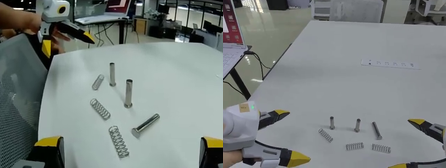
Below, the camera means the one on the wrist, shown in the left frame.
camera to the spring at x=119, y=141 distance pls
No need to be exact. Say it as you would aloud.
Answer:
Seven inches
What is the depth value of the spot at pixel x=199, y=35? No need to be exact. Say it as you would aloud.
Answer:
One hundred thirty-one inches
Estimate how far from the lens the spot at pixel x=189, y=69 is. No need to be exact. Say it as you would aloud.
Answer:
Fifteen inches
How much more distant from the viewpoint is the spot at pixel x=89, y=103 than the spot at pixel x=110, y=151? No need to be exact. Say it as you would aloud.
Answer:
Four inches
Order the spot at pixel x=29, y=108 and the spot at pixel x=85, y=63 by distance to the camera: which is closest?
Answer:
The spot at pixel x=29, y=108
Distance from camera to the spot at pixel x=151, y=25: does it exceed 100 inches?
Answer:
Yes
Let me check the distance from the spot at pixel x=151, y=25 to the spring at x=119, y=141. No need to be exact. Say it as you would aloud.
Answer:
Two hundred five inches
